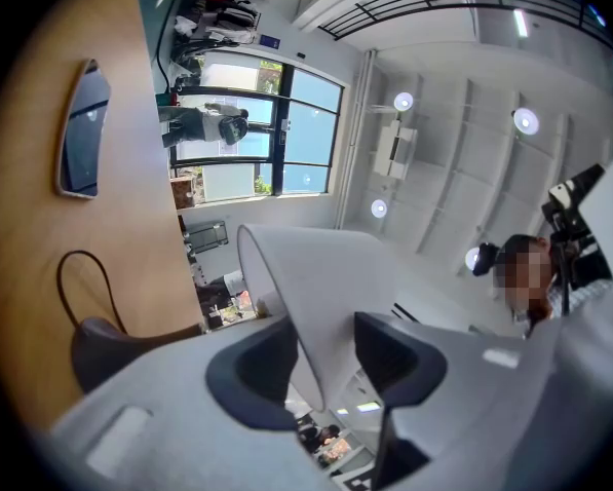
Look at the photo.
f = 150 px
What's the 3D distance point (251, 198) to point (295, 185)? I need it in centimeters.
135.5 centimeters.

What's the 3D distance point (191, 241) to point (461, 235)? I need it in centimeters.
684.2 centimeters.

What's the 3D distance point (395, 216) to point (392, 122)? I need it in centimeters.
284.7 centimeters.

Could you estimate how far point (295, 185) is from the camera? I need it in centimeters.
432.1 centimeters.

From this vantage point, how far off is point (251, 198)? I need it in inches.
147.3 inches.

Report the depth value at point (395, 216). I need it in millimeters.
4516 millimeters.

